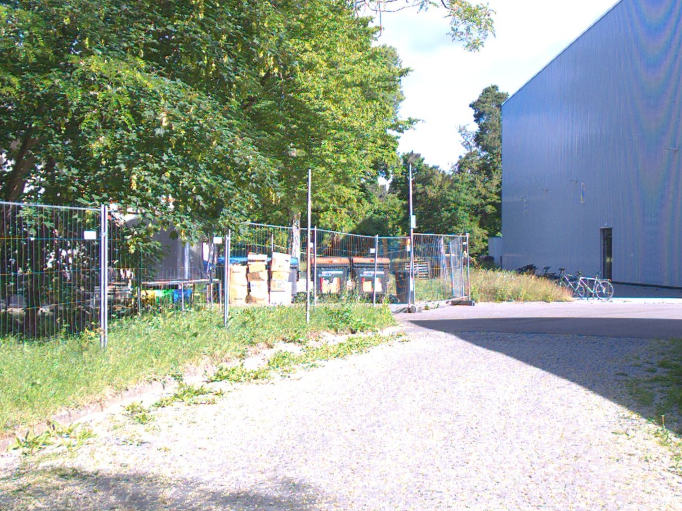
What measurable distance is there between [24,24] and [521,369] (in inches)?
308

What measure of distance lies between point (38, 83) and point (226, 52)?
370cm

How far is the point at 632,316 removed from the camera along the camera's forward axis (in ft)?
72.4

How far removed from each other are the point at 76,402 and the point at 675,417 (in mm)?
5866

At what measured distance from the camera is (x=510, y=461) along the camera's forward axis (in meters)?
6.71

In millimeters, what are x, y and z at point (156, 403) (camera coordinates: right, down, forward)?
(-1965, 1503, 9750)

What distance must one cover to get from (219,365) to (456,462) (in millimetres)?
5813

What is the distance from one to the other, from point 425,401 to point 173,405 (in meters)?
2.60

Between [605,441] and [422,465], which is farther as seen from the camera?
[605,441]

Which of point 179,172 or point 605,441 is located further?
point 179,172

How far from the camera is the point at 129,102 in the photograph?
38.2 ft

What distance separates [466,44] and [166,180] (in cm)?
580

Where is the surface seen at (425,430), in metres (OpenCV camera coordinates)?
(0.73, 1.44, 7.81)

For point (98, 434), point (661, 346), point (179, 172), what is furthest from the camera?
point (661, 346)

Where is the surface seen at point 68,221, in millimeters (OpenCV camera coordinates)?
(-3580, -424, 12081)

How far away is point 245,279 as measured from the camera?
95.4 ft

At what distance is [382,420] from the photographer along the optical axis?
8287 mm

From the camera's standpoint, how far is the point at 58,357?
1013 centimetres

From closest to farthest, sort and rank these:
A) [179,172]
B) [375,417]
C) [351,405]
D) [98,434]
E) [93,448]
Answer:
[93,448] → [98,434] → [375,417] → [351,405] → [179,172]

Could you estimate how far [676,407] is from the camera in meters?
9.49

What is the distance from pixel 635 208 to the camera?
4554 centimetres

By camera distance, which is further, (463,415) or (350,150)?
(350,150)

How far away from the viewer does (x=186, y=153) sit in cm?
1228
